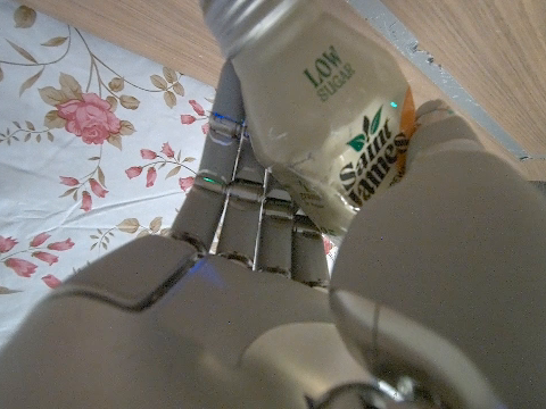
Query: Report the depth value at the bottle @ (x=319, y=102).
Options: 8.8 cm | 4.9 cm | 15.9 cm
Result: 8.8 cm
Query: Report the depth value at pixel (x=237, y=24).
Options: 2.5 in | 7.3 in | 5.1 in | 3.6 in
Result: 3.6 in
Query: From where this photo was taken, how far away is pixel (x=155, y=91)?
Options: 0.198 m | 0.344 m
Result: 0.344 m
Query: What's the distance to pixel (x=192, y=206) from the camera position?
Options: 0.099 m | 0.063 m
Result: 0.099 m
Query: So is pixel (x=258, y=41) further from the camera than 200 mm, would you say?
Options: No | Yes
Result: No
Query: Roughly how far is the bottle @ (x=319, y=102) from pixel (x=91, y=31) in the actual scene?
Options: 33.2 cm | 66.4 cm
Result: 33.2 cm
